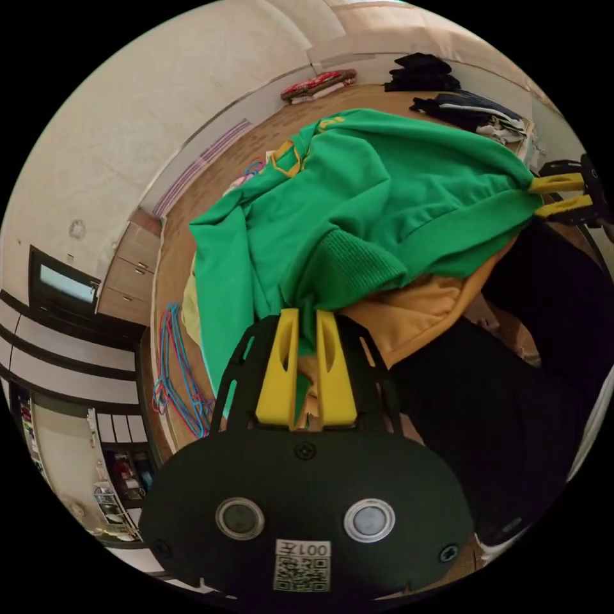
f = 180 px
What's the distance from my viewpoint to point column 161, row 296? Tell me briefly.
=> From where the picture was taken, point column 161, row 296 is about 63.3 cm away.
What's the distance from my viewpoint to point column 452, row 411? Tell me briefly.
=> From where the picture was taken, point column 452, row 411 is about 11.7 cm away.
What's the distance from my viewpoint to point column 242, row 414? Tell me briefly.
=> From where the picture was taken, point column 242, row 414 is about 6.0 cm away.
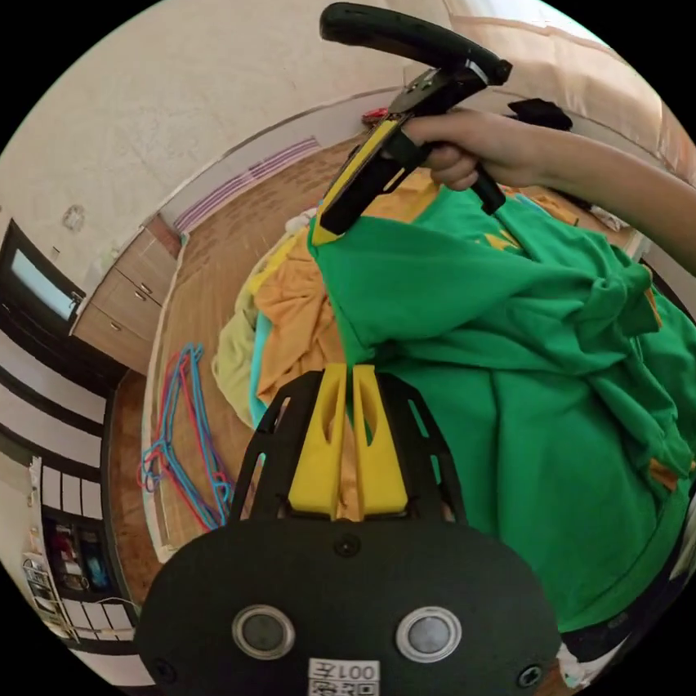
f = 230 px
What's the distance from my viewpoint to point column 220, row 416? Tell me briefly.
=> From where the picture was taken, point column 220, row 416 is about 37.4 cm away.
What's the distance from my viewpoint to point column 303, row 266? Tell me briefly.
=> From where the picture was taken, point column 303, row 266 is about 38.4 cm away.
What's the distance from my viewpoint to point column 320, row 485? Tell me briefly.
=> From where the picture was taken, point column 320, row 485 is about 6.3 cm away.
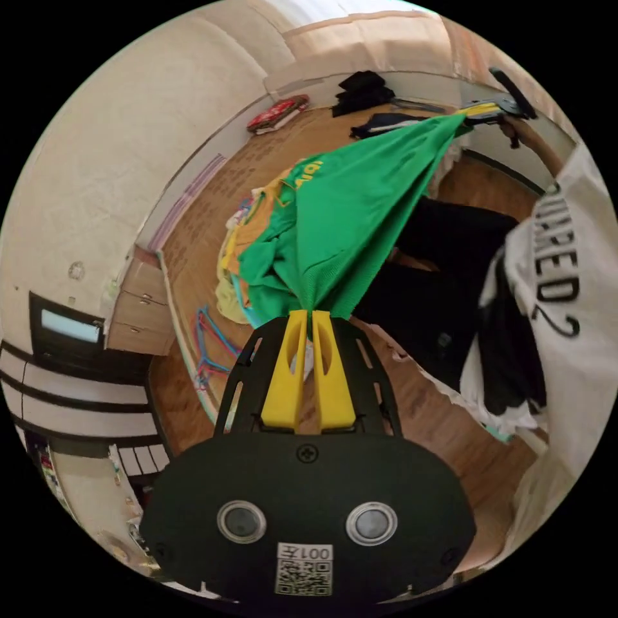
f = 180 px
What's the distance from my viewpoint to point column 395, row 371? Tell me briefly.
=> From where the picture was taken, point column 395, row 371 is about 83.3 cm away.
What's the distance from my viewpoint to point column 205, row 268? Tell me briefly.
=> From where the picture was taken, point column 205, row 268 is about 85.4 cm away.
What's the distance from my viewpoint to point column 373, row 418? Tell me briefly.
=> From where the picture was taken, point column 373, row 418 is about 6.1 cm away.
